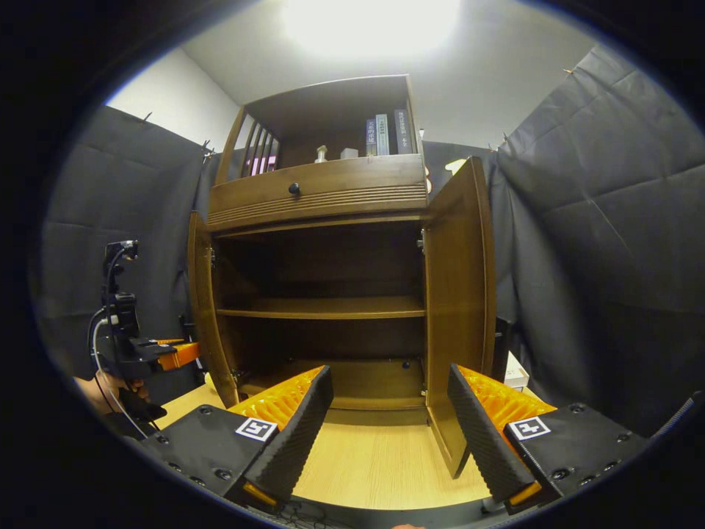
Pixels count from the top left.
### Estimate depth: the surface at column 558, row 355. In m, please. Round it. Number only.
0.63

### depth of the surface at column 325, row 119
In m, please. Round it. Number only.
0.78

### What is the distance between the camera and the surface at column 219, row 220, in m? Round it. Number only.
0.54

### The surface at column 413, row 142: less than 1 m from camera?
yes

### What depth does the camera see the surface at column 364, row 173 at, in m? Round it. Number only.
0.49

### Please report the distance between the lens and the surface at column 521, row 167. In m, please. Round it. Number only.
0.90

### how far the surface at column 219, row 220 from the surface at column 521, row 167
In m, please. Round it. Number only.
1.33

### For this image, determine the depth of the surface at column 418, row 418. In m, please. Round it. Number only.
0.55

